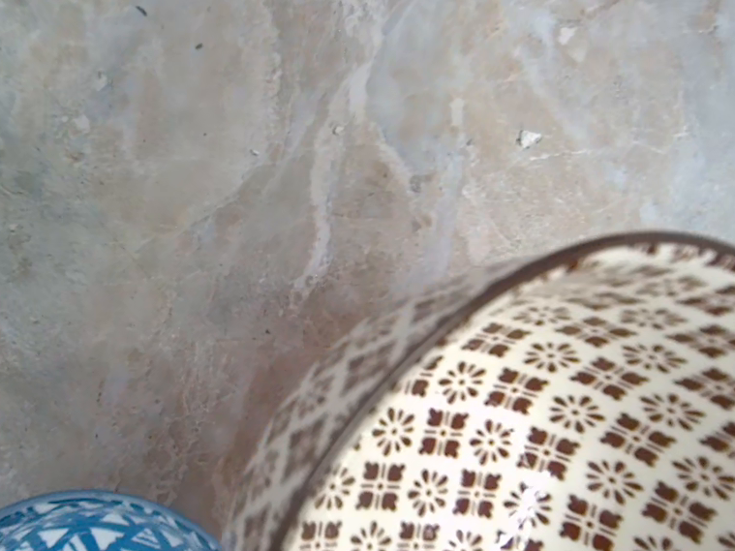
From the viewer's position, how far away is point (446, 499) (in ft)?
0.48

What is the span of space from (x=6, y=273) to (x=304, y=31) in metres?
0.14

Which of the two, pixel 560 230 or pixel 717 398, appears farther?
pixel 560 230

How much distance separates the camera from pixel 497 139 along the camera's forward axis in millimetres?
270

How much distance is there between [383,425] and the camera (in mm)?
141

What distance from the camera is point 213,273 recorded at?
23.7cm

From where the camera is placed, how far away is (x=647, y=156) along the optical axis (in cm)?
28.7

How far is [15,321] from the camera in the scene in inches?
8.51

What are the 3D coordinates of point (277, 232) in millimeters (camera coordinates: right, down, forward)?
(-36, -15, 245)

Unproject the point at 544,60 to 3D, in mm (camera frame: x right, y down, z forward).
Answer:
(66, -80, 278)

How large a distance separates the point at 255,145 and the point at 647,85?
0.16m

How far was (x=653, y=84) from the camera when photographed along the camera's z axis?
0.949ft

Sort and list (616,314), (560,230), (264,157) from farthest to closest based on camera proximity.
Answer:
(560,230) → (264,157) → (616,314)

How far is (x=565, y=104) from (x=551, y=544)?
0.18 meters

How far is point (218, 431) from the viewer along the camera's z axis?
23.5cm

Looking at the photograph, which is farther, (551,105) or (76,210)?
(551,105)

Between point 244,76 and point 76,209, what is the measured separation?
0.08 metres

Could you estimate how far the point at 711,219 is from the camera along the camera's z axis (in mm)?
293

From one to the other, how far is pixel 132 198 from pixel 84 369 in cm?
6.2

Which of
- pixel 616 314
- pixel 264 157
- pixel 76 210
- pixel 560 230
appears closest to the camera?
pixel 616 314

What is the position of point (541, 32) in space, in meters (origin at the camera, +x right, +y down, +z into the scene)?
(0.065, -0.090, 0.278)

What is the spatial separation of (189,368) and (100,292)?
0.04 meters

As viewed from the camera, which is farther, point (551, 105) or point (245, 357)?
point (551, 105)
